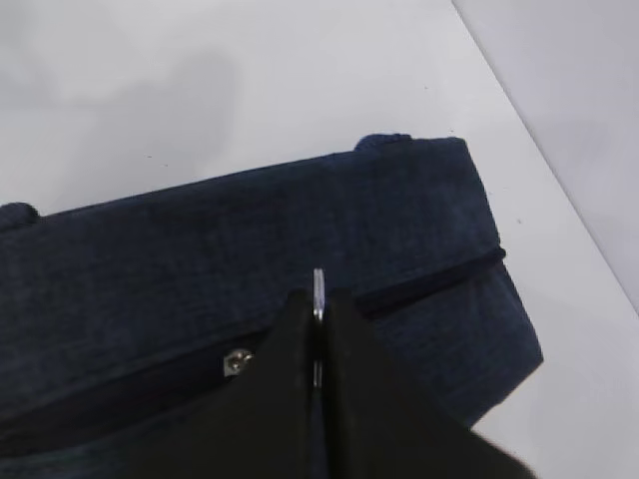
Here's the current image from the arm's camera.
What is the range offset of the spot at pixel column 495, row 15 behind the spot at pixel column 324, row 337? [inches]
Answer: 10.9 inches
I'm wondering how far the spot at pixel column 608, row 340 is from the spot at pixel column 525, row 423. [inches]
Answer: 3.8 inches
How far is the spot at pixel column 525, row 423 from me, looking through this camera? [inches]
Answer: 13.9 inches
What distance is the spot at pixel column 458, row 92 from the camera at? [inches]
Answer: 16.0 inches
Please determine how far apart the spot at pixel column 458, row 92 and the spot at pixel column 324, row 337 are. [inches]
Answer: 13.7 inches
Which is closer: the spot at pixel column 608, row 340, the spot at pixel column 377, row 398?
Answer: The spot at pixel column 377, row 398
